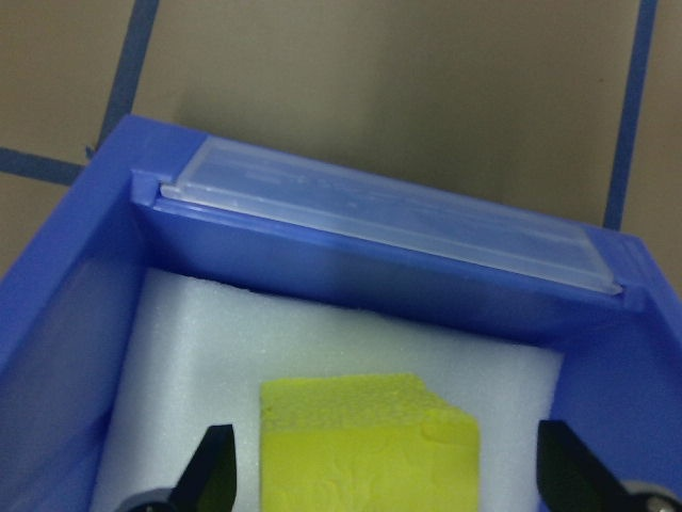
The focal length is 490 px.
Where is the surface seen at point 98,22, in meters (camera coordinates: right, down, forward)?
(-0.107, -0.102, 0.214)

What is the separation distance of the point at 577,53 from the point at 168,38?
196mm

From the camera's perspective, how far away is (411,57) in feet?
0.766

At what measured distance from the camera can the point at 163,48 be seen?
218 millimetres

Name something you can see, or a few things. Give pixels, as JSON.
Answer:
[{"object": "glossy blue plastic bin", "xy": [65, 277]}, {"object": "spongy yellow foam block", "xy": [369, 446]}]

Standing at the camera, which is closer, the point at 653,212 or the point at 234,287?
the point at 234,287

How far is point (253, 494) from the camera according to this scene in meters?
0.194

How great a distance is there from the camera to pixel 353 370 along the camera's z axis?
20.2cm

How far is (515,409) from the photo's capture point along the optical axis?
0.208m

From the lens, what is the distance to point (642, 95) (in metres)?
0.251

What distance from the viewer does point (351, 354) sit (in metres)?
0.201

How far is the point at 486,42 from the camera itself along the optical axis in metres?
0.239

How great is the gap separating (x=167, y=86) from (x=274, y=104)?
1.84 inches

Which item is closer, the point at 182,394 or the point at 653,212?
the point at 182,394

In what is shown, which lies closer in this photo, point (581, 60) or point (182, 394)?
point (182, 394)

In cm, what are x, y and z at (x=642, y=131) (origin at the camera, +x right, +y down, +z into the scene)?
(15.1, -6.4, 25.1)

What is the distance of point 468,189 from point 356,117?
6.3 centimetres

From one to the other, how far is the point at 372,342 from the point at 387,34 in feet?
0.470
